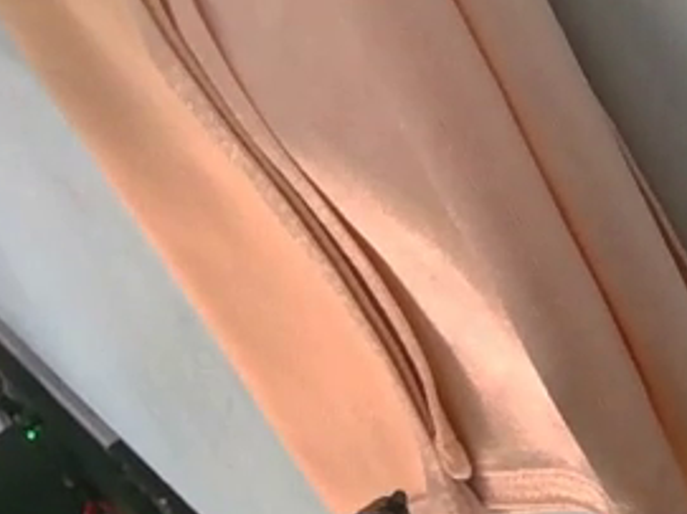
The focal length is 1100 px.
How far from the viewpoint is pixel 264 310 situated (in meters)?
0.248

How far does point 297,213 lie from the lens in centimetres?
21.1

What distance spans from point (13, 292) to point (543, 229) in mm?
451

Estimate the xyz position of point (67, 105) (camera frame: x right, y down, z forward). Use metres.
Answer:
(-0.058, -0.032, 0.269)

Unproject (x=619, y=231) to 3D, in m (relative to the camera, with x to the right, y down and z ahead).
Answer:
(0.033, -0.003, 0.128)

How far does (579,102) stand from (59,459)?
0.517 meters

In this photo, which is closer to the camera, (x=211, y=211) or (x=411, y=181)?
(x=411, y=181)

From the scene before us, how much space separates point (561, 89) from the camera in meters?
0.128

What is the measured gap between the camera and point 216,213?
24.3 cm

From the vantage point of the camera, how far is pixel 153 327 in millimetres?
378

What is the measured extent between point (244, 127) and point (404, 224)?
0.149 feet

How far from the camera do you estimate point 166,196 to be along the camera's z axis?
0.257 m

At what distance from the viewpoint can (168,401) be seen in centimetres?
41.6

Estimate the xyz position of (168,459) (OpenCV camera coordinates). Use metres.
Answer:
(-0.069, 0.084, 0.471)

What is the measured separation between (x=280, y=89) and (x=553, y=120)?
0.067 m

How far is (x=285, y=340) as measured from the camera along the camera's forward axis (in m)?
0.248

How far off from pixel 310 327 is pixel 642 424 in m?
0.115

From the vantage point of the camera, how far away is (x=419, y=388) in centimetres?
21.0

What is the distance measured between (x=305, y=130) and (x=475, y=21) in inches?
2.33
